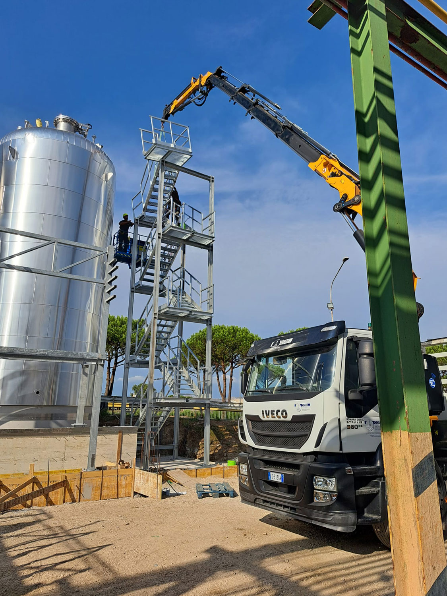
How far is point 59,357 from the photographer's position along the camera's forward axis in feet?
37.3

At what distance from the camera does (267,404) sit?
6.88m

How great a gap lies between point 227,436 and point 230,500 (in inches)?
608

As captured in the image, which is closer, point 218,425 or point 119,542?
point 119,542

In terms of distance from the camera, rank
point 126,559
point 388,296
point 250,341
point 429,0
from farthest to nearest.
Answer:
1. point 250,341
2. point 126,559
3. point 429,0
4. point 388,296

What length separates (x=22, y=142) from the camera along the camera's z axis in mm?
17016

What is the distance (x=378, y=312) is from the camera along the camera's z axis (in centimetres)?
371

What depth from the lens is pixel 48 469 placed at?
38.8 feet

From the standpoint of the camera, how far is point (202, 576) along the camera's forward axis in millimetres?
5195

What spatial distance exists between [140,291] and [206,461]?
8810mm

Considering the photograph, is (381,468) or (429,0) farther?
(381,468)

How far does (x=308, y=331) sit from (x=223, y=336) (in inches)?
1332

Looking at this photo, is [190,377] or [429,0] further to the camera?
[190,377]

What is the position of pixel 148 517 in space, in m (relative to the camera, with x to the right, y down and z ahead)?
(-1.46, 4.27, 8.25)

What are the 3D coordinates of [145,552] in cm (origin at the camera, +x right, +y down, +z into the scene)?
(-112, 366, 609)

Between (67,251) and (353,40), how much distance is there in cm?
1407

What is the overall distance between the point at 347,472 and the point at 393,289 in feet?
10.5

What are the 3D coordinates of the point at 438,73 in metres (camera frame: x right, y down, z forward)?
(2.83, -2.94, 5.57)

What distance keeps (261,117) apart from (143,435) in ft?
44.3

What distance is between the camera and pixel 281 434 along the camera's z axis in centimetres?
647

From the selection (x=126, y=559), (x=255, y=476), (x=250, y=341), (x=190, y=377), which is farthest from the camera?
(x=250, y=341)

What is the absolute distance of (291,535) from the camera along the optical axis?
701 centimetres

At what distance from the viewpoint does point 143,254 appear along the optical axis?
2128cm
